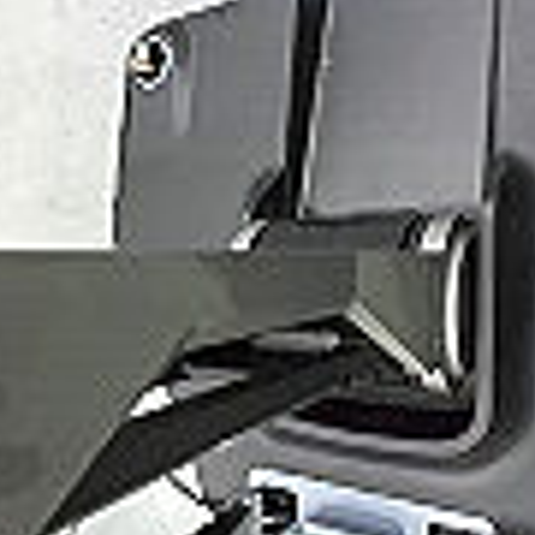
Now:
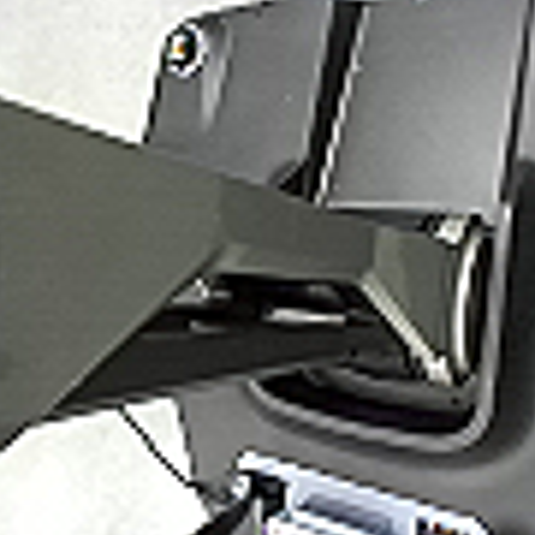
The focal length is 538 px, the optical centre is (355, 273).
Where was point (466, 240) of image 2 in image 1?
[452, 243]
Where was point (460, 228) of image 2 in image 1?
[444, 233]
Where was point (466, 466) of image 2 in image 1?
[471, 467]
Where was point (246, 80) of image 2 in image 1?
[215, 88]
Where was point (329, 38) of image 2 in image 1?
[296, 38]
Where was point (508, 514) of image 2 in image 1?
[516, 510]
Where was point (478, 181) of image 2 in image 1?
[461, 174]
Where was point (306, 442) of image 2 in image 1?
[310, 455]
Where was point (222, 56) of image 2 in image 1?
[189, 64]
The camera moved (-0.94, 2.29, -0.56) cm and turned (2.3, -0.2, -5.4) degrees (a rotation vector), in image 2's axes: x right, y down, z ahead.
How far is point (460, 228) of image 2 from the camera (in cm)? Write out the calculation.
In image 1: (444, 233)
Lens distortion: small
Without the rotation = (444, 233) rotated by (-2.3, 0.2, 5.4) degrees = (448, 263)
Parallax in y = 263 - 228 = 35 px
Pixels from centre = 263 - 273 = -10 px
Depth = (focal length * move down - pixels from centre * move ahead) / parallax = (538 * 2.29 - (-10) * (-0.56)) / 35 = (1232.02 - 5.6) / 35 = 1226.42 / 35 = 35.0 cm
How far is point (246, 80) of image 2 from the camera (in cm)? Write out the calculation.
In image 1: (215, 88)
Lens distortion: small
Without the rotation = (215, 88) rotated by (-2.3, 0.2, 5.4) degrees = (236, 100)
Parallax in y = 100 - 80 = 20 px
Pixels from centre = 100 - 273 = -173 px
Depth = (focal length * move down - pixels from centre * move ahead) / parallax = (538 * 2.29 - (-173) * (-0.56)) / 20 = (1232.02 - 96.88) / 20 = 1135.14 / 20 = 56.8 cm
